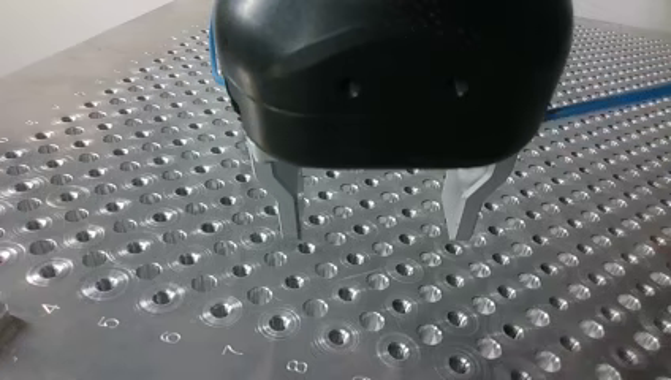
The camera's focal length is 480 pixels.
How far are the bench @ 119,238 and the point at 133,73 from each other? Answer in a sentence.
The direct distance between the bench @ 119,238 and the point at 133,73 works out to 16.6 centimeters.
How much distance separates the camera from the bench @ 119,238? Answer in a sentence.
The bench @ 119,238 has a depth from the camera of 18.3 centimeters.
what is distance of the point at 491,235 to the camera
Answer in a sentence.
The point at 491,235 appears at a camera distance of 21.8 centimeters.
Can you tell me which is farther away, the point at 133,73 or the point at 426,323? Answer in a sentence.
Between the point at 133,73 and the point at 426,323, the more distant from the lens is the point at 133,73.
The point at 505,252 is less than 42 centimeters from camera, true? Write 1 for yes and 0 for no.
1
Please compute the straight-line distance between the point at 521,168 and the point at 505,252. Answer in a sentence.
The segment joining the point at 521,168 and the point at 505,252 has a length of 8.3 centimeters.
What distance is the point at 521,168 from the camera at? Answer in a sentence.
The point at 521,168 is at a depth of 27.3 centimeters.
